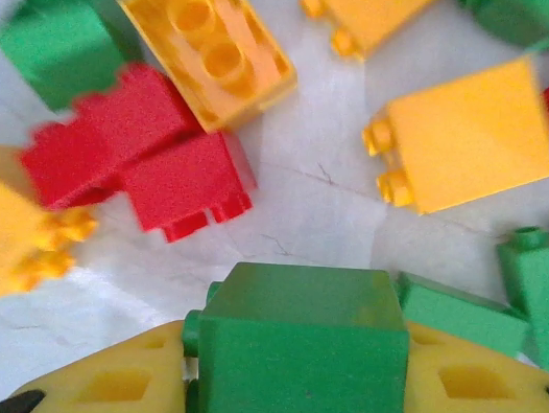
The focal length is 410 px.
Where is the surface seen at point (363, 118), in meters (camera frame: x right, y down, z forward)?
(0.030, -0.030, 0.137)

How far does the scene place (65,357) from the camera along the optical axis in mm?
155

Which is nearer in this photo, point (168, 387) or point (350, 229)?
point (168, 387)

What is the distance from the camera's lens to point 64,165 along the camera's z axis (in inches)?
4.55

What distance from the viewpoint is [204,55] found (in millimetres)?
118

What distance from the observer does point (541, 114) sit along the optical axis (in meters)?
0.103

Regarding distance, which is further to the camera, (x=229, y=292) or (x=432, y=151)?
(x=432, y=151)

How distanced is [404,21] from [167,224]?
0.092 m

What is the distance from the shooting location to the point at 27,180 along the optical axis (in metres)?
0.128

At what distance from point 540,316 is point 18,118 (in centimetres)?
18.7

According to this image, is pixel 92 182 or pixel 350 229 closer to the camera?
pixel 92 182

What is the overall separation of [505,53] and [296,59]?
0.069 metres

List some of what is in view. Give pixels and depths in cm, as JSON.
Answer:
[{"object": "green brick", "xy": [300, 341], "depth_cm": 6.4}]

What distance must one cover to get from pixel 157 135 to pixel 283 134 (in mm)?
45

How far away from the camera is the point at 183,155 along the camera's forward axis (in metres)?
0.112

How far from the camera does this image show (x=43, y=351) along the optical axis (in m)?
0.156

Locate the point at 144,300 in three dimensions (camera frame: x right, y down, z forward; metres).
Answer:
(-0.047, 0.034, 0.150)

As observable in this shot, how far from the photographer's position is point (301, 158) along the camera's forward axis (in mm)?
141
